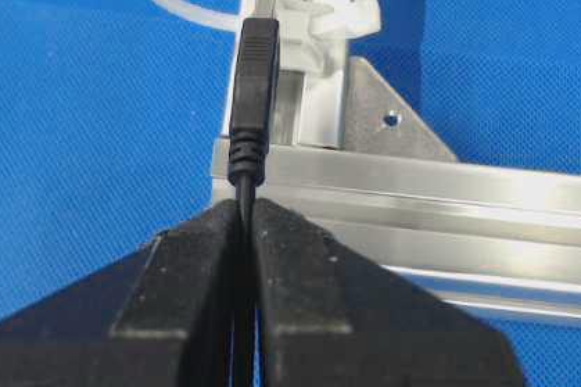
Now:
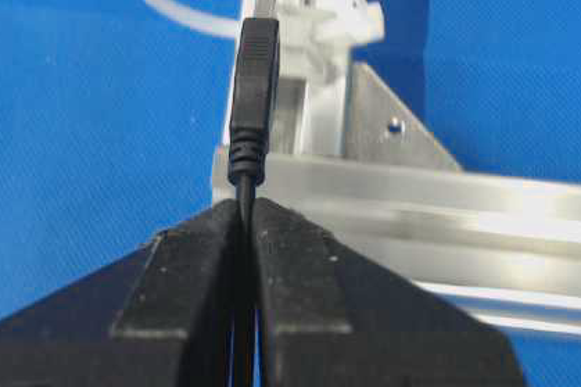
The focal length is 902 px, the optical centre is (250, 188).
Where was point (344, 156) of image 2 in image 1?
[342, 146]
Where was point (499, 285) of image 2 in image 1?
[498, 272]
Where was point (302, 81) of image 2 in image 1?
[301, 73]
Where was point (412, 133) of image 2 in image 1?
[408, 125]
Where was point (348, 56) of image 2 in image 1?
[346, 49]
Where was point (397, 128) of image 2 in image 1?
[393, 120]
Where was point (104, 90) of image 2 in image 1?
[105, 84]
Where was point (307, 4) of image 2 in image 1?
[305, 0]
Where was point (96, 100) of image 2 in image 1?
[97, 93]
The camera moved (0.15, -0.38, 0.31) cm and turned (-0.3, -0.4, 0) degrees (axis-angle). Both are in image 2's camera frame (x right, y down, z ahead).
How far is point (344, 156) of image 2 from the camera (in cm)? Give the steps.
In image 1: (342, 146)
Lens distortion: small
With the camera's turn undone = (342, 146) rotated by (0.3, 0.4, 0) degrees = (348, 141)
Disparity in y = 141 − 156 = -15 px
Pixels from centre = 141 − 188 = -47 px
Depth = (focal length × move down − pixels from centre × move ahead) ÷ disparity = (902 × (-0.38) − (-47) × 0.31) ÷ (-15) = (-342.76 − (-14.57)) ÷ (-15) = -328.19 ÷ (-15) = 21.9 cm
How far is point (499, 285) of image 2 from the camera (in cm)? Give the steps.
In image 1: (498, 272)
Lens distortion: small
With the camera's turn undone = (498, 272) rotated by (0.3, 0.4, 0) degrees = (505, 267)
Disparity in y = 267 − 285 = -18 px
Pixels from centre = 267 − 188 = 79 px
Depth = (focal length × move down − pixels from centre × move ahead) ÷ disparity = (902 × (-0.38) − 79 × 0.31) ÷ (-18) = (-342.76 − 24.49) ÷ (-18) = -367.25 ÷ (-18) = 20.4 cm
